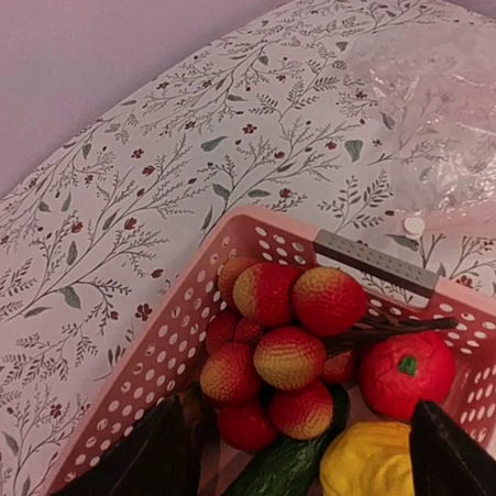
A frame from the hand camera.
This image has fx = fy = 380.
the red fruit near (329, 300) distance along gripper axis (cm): 8.9
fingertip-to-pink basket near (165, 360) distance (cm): 17.1
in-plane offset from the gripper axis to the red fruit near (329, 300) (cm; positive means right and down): [1.6, 2.4]
